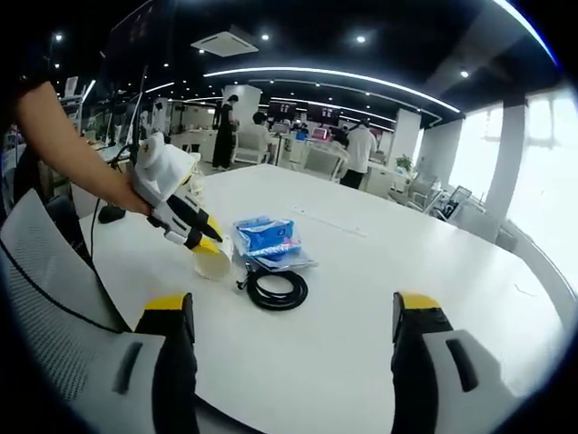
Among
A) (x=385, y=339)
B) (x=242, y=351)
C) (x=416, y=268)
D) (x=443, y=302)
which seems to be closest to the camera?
(x=242, y=351)

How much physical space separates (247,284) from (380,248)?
312mm

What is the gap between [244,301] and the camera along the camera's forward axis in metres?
0.256

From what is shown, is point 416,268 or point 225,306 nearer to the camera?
point 225,306

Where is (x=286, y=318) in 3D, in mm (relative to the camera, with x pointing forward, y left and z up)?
(243, 4, -143)

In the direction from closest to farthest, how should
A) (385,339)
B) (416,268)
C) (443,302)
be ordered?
(385,339), (443,302), (416,268)

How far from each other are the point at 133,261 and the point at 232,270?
19.9 centimetres

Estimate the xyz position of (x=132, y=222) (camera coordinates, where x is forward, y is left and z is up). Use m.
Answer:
(0.345, 0.377, -0.016)

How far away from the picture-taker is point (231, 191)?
54.9cm

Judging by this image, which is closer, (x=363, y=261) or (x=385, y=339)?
(x=385, y=339)

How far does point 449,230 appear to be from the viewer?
556mm

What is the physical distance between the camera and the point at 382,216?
0.554 metres

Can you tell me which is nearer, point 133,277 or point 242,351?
point 242,351

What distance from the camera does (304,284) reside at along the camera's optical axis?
29.0 cm

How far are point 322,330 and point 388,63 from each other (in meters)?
4.209

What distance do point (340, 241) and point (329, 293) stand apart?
6.11 inches

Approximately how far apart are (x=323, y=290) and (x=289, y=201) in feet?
1.004

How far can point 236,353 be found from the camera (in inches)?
7.27

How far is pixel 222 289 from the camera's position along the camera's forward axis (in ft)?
0.877

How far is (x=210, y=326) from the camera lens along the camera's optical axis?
20.9cm

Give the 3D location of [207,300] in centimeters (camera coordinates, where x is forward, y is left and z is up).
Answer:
(24.5, 12.1, -12.3)

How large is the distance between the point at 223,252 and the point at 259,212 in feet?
0.728

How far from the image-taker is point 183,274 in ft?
0.893
